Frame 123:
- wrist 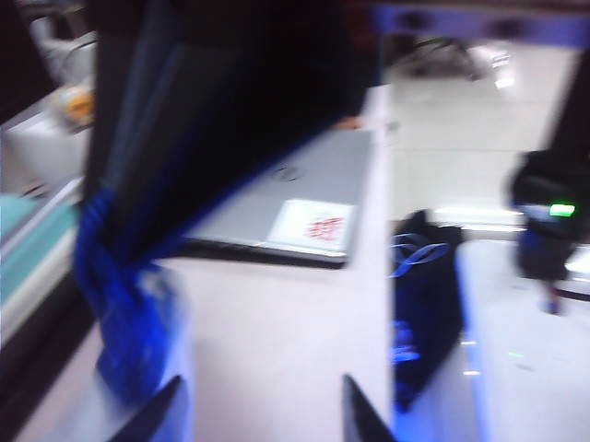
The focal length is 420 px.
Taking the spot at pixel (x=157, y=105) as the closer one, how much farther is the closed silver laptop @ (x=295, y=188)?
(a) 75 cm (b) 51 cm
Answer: b
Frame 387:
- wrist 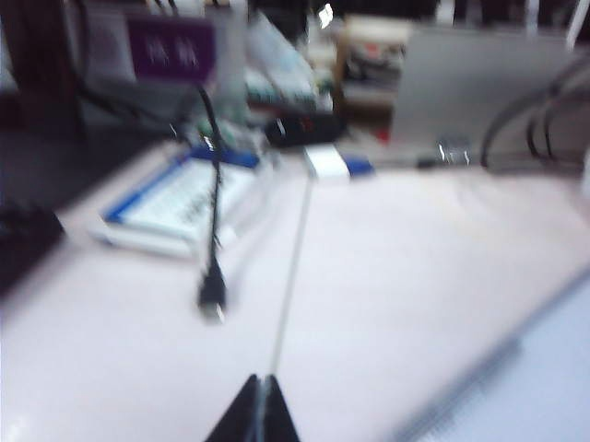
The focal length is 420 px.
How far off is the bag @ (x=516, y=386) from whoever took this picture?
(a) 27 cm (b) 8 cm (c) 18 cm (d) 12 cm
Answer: a
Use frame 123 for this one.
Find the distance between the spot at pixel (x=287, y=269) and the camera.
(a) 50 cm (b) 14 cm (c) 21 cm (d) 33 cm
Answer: a
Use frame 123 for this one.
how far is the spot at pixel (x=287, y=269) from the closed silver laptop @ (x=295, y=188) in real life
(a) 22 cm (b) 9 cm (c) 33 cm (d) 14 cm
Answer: d
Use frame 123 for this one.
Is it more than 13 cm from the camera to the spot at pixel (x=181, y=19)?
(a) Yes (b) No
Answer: b
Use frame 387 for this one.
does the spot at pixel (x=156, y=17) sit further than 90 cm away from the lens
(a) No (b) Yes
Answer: a
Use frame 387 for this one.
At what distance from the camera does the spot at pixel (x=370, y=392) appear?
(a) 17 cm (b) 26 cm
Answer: b
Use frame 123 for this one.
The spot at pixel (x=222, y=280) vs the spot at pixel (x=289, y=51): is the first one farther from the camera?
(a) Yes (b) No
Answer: a
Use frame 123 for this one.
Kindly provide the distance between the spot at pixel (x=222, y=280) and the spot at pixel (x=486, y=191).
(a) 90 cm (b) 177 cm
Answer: b
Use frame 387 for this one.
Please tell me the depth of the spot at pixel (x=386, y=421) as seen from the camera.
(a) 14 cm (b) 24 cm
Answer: b
